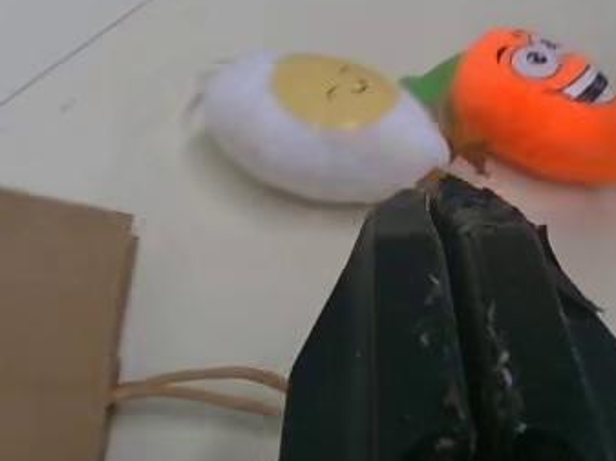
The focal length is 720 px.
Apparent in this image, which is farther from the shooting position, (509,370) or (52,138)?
(52,138)

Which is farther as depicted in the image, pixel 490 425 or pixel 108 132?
pixel 108 132

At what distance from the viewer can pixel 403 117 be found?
25.3 centimetres

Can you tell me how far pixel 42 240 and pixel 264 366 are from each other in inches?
3.10

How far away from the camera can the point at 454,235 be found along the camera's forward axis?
3.00 inches

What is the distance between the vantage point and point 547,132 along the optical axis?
27.8 cm

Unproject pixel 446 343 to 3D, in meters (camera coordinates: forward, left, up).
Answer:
(0.063, -0.012, -0.010)

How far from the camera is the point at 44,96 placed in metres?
0.311

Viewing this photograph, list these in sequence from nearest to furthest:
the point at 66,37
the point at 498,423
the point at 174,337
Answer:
the point at 498,423 → the point at 174,337 → the point at 66,37

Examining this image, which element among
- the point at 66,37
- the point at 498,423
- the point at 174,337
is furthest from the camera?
the point at 66,37

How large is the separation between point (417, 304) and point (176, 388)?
0.161 metres

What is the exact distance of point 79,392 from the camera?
0.668 ft

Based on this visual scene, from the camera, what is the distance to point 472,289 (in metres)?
0.068

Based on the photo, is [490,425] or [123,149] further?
[123,149]

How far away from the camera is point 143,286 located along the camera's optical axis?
0.814ft

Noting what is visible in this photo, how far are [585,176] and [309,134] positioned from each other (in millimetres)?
120

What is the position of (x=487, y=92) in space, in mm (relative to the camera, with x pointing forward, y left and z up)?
(286, -74, 56)

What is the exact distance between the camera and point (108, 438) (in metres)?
0.210

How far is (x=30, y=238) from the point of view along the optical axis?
233 millimetres

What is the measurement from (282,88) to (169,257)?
0.234 feet

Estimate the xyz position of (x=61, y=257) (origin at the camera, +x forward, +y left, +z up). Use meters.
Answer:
(0.230, 0.074, -0.008)

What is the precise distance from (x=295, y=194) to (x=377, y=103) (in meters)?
0.052

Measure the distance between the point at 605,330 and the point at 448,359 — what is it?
0.62 inches
